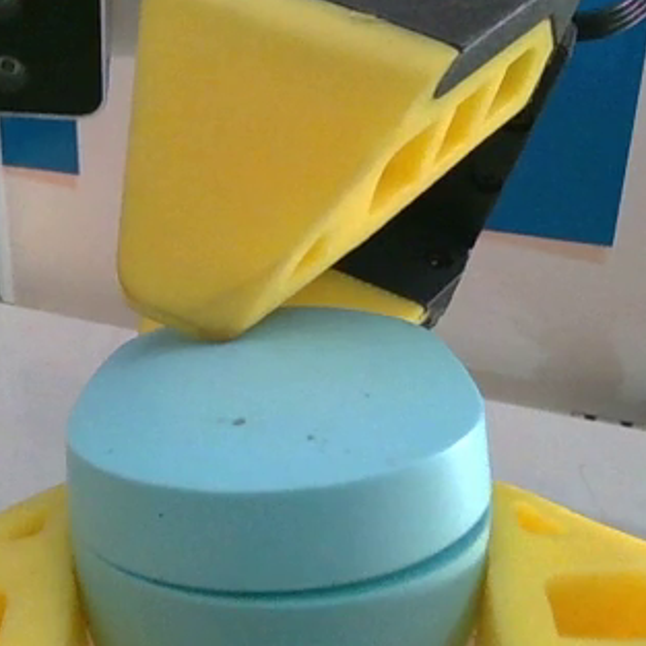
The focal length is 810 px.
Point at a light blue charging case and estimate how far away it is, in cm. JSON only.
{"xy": [281, 486], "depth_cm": 6.6}
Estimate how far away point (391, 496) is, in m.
0.067
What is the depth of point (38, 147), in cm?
87.2
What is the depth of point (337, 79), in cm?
8.0
